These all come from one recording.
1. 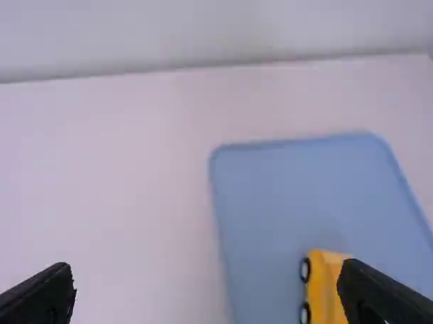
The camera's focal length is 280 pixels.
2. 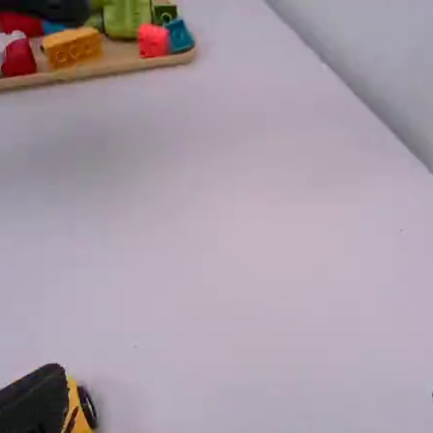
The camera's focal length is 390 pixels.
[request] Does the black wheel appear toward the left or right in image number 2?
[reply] left
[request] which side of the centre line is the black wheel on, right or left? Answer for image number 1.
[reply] right
